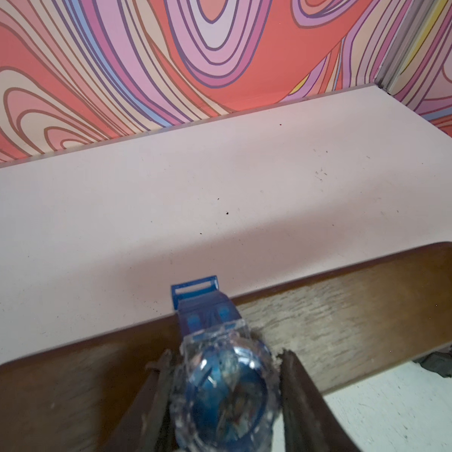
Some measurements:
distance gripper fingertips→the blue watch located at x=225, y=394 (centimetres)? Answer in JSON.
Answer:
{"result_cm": 1.6}
